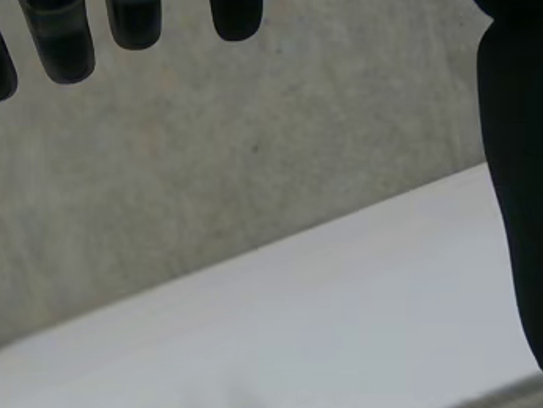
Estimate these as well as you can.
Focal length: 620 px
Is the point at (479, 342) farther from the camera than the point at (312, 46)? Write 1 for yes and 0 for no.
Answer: 0
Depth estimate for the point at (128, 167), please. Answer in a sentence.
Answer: Its depth is about 0.627 m.
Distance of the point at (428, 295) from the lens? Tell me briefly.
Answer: Somewhere near 0.424 m.
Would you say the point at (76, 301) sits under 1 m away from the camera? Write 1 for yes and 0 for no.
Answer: 1
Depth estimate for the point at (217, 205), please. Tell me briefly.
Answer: Roughly 0.650 m from the viewpoint.
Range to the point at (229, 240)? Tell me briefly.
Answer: About 0.658 m from the camera.
